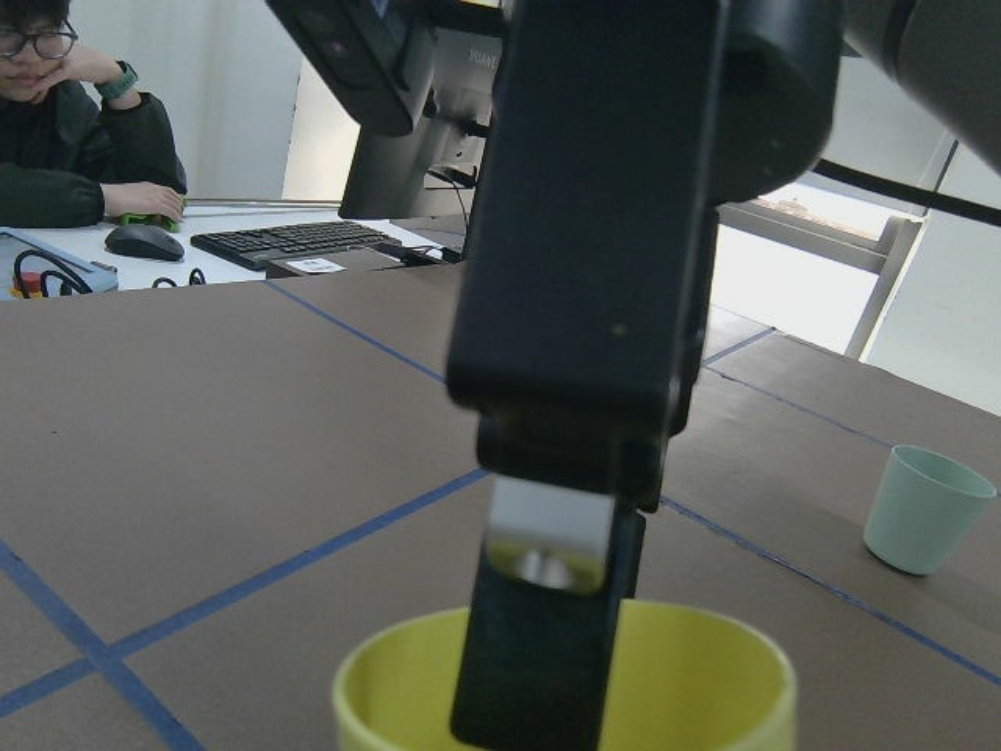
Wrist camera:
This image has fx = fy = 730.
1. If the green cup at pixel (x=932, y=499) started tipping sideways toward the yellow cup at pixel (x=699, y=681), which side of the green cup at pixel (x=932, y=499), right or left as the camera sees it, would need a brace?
left
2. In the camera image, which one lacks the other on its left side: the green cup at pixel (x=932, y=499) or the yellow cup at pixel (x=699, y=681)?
the yellow cup
